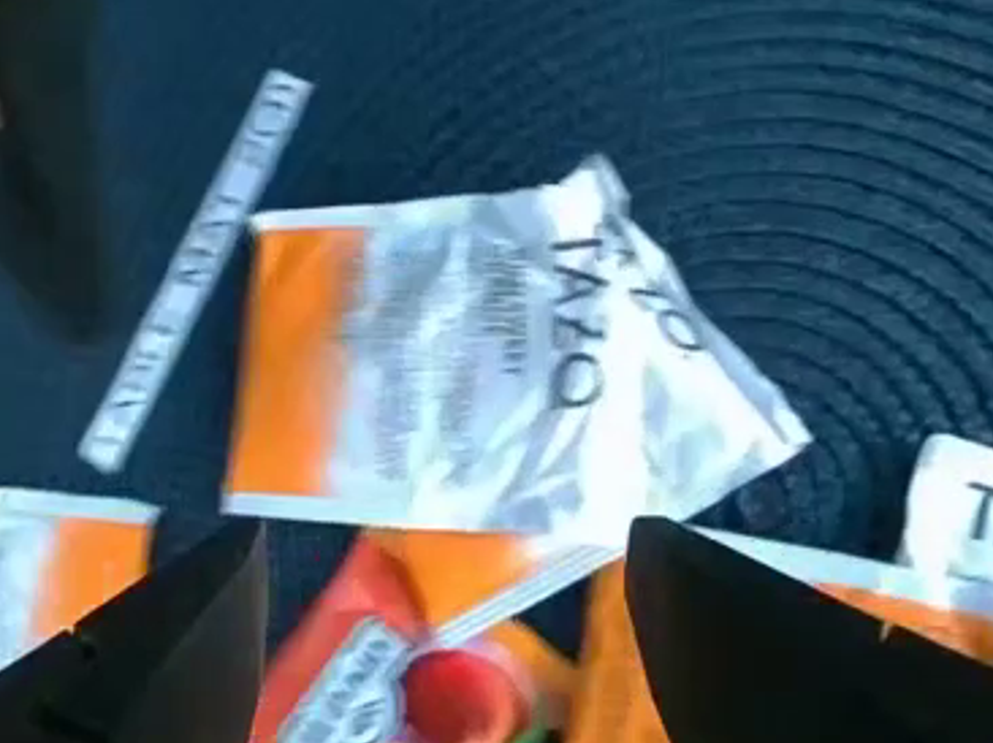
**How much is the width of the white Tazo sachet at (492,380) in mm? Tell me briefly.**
About 65 millimeters, judging by the image.

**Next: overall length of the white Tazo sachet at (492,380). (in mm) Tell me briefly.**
I'd guess 100 millimeters.

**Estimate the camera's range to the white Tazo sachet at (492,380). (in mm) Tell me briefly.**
Roughly 167 millimeters from the viewpoint.

